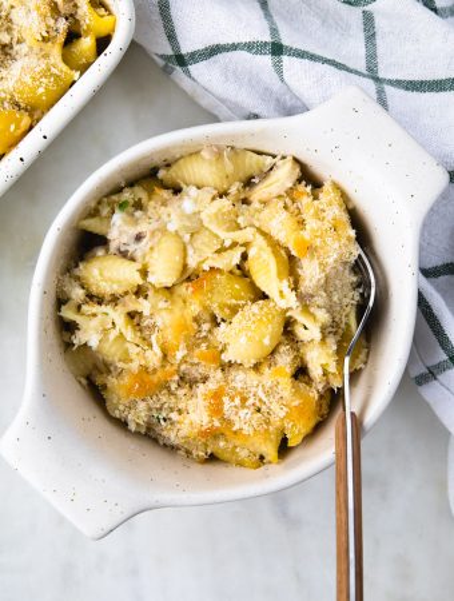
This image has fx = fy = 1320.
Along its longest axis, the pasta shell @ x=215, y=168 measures 3.7 cm.
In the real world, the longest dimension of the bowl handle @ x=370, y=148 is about 4.8 cm.
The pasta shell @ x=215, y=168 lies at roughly 42.9 cm from the camera.
